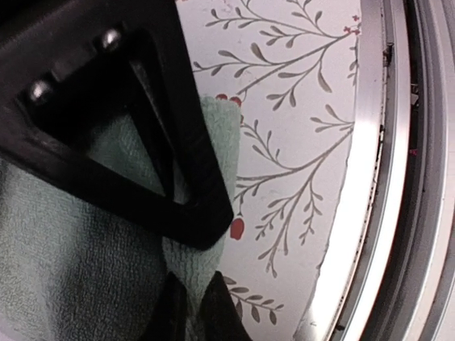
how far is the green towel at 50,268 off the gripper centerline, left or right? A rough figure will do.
Left: 3 inches.

